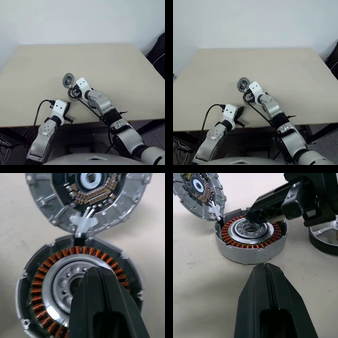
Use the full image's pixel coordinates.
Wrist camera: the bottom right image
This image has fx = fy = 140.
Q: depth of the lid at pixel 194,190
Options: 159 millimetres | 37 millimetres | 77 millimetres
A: 159 millimetres
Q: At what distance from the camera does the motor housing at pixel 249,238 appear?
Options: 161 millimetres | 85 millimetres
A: 161 millimetres
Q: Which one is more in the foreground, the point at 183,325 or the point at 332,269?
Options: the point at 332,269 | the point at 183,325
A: the point at 183,325
